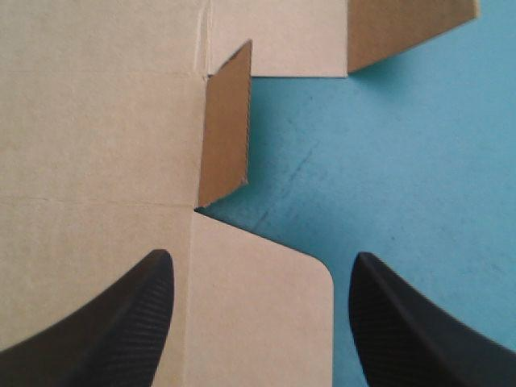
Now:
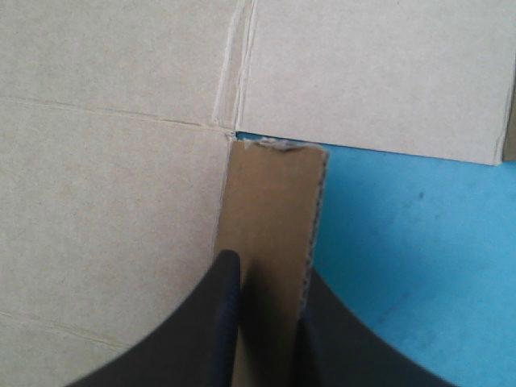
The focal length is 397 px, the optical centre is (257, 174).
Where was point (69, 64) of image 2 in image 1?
[103, 47]
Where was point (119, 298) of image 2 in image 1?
[147, 181]
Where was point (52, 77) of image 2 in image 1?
[92, 56]
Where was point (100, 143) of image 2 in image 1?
[126, 91]
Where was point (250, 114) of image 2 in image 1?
[215, 64]
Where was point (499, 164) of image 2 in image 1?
[346, 75]
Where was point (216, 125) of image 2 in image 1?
[196, 73]
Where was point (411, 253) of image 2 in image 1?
[311, 127]
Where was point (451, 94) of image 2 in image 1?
[320, 43]
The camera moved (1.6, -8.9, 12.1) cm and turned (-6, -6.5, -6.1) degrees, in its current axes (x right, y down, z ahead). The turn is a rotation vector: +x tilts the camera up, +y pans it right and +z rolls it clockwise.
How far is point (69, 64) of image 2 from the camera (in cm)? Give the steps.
In image 1: (103, 47)
Lens distortion: small
Without the rotation = (103, 47) rotated by (6, 6.5, 6.1) degrees = (164, -9)
Shift in x = 164 − 69 = 95 px
Pixels from centre = 164 − 257 = -93 px
Depth = (focal length × move right − pixels from centre × move ahead) / shift = (397 × 1.6 − (-93) × 12.1) / 95 = (635.2 − (-1125.3)) / 95 = 1760.5 / 95 = 18.5 cm
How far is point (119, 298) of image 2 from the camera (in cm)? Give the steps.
In image 1: (147, 181)
Lens distortion: small
Without the rotation = (147, 181) rotated by (6, 6.5, 6.1) degrees = (196, 131)
Shift in y = 131 − 298 = -167 px
Pixels from centre = 131 − 174 = -43 px
Depth = (focal length × move down − pixels from centre × move ahead) / shift = (397 × (-8.9) − (-43) × 12.1) / (-167) = (-3533.3 − (-520.3)) / (-167) = -3013 / (-167) = 18.0 cm
